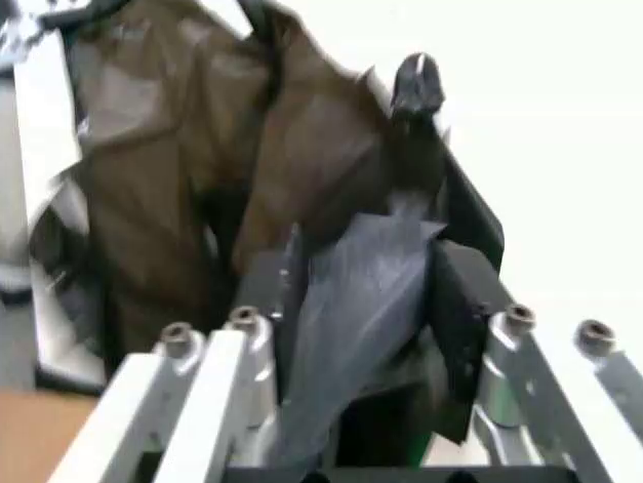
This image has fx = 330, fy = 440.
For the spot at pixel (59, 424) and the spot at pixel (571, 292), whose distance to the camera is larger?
spot at pixel (59, 424)

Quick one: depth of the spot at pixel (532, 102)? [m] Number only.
0.453

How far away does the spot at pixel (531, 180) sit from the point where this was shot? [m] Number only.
0.468

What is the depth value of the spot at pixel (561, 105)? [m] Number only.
0.445

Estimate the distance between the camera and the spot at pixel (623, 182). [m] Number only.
0.442

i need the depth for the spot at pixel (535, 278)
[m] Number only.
0.487

